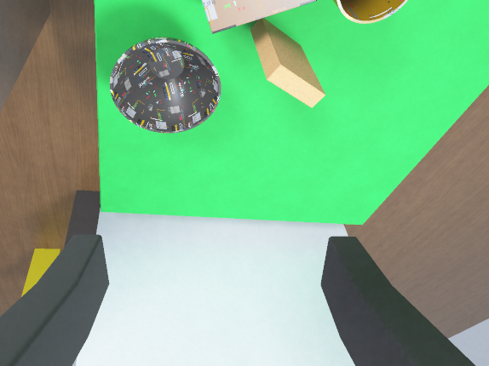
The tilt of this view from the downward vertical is 50 degrees.
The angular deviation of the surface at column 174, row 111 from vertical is 32 degrees.
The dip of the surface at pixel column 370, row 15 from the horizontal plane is 89 degrees.
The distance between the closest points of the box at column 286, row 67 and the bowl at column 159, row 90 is 5.4 cm.
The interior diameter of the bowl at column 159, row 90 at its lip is 13.4 cm.
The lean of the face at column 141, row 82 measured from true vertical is 39 degrees.
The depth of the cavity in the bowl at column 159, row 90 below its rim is 6.7 cm.
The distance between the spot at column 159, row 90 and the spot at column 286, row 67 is 20.3 cm.
